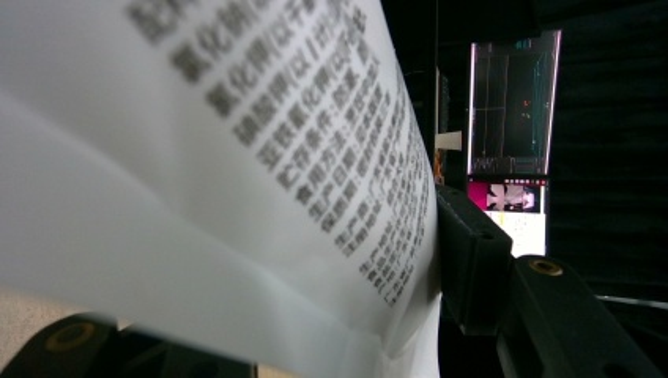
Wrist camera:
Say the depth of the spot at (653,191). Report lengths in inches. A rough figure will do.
roughly 85 in
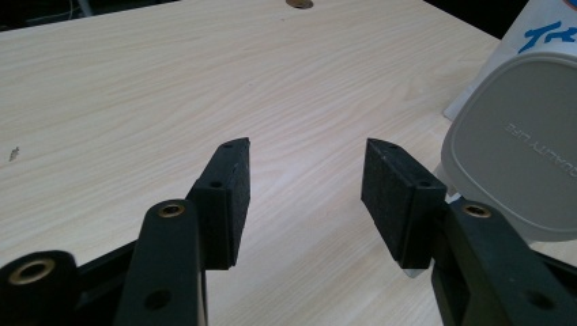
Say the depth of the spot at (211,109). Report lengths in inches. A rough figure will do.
roughly 13 in
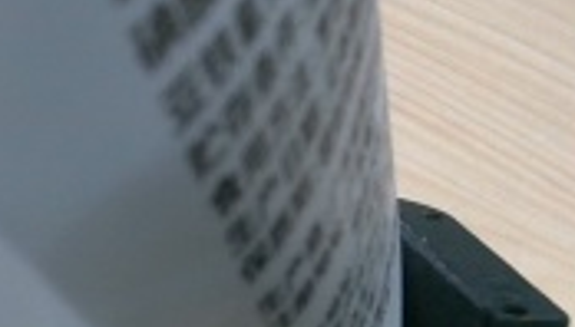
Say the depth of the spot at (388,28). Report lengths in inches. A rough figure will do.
roughly 12 in
